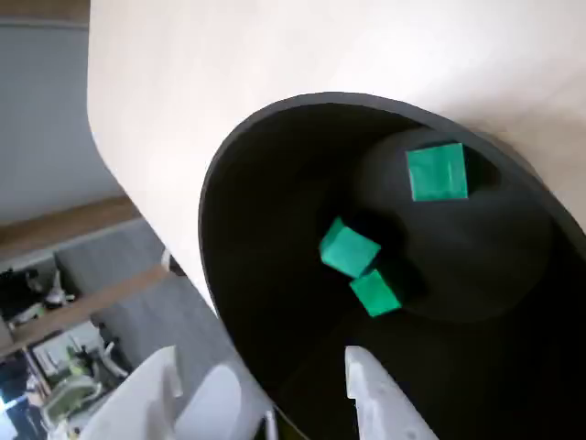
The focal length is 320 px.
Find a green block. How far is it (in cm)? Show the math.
Pixel: (436, 169)
Endpoints: (434, 146), (440, 199)
Span in the image = √((440 − 434)² + (199 − 146)²) = 53 px
True span ≈ 2.6 cm
Distance = focal length × true span ÷ span in the image = 320 × 2.6 ÷ 53 = 15.7 cm
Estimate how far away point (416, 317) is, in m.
0.204
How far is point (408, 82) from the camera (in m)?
0.163
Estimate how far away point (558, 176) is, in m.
0.136
